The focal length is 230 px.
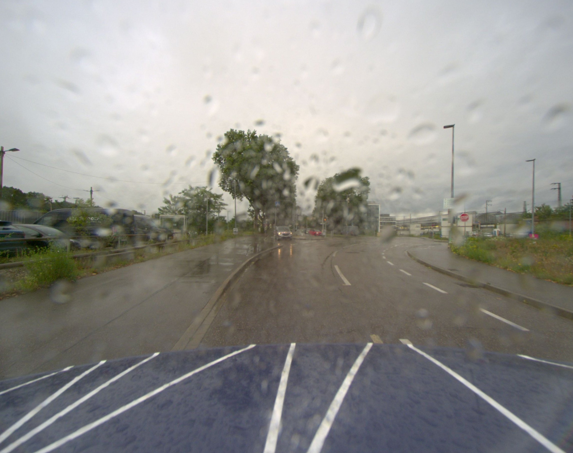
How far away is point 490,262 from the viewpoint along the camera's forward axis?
8.80 meters

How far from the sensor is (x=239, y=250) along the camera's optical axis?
1471 cm

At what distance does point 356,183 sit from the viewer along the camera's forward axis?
72697mm

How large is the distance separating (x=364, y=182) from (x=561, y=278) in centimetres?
6998

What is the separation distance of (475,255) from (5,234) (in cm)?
1808

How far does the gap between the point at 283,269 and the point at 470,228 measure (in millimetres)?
61527

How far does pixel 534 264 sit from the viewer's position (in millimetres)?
7166

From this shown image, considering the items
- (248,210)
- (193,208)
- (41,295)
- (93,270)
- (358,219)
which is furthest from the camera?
(358,219)

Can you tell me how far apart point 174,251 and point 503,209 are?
72.2 m

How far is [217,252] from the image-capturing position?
13.2 meters

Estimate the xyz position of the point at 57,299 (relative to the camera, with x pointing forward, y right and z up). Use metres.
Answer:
(5.24, -5.11, -1.63)

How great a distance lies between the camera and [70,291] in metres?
5.58

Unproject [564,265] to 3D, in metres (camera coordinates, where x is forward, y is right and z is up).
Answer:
(7.15, 9.13, -1.28)

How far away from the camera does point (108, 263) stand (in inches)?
302

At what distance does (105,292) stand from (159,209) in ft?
71.1

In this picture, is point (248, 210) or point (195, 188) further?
point (248, 210)

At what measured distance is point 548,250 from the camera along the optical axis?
1108 cm

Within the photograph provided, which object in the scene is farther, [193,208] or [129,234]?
[193,208]

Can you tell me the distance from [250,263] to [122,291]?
512cm

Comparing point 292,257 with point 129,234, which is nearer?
point 292,257

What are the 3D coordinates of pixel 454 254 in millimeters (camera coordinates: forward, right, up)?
(11314, 8598, -1425)

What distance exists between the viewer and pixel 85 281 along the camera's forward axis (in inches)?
252

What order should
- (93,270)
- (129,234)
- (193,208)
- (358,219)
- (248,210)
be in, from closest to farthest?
(93,270) < (129,234) < (193,208) < (248,210) < (358,219)
